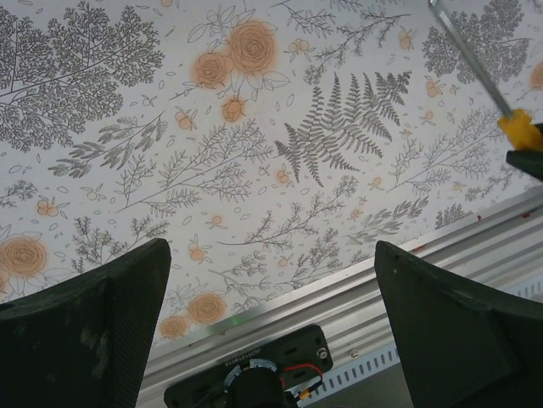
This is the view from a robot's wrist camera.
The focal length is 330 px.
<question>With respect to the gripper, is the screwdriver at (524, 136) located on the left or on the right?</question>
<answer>Right</answer>
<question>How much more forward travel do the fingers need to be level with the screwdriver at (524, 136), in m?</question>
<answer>0.088 metres</answer>
